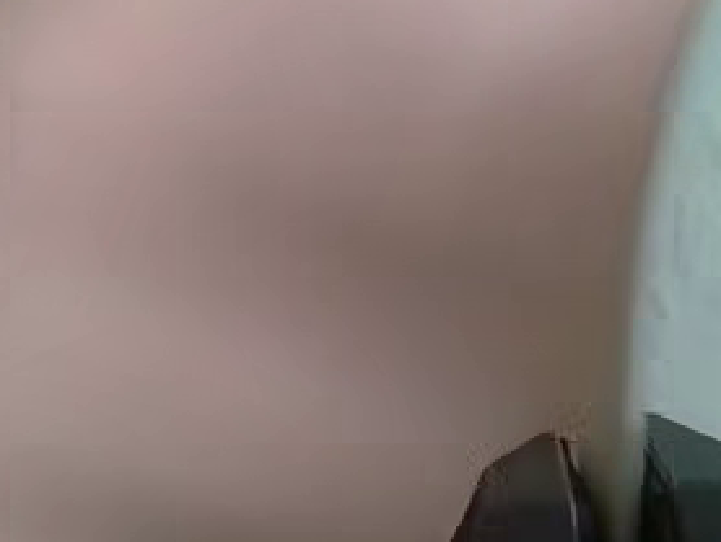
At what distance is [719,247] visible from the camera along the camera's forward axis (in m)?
0.115

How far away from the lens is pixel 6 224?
0.145 m

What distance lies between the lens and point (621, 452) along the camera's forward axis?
0.081m

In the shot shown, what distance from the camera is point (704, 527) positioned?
0.069 meters

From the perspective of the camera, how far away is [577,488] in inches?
3.03

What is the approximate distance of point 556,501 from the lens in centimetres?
7.4

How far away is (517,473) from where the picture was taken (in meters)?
0.078
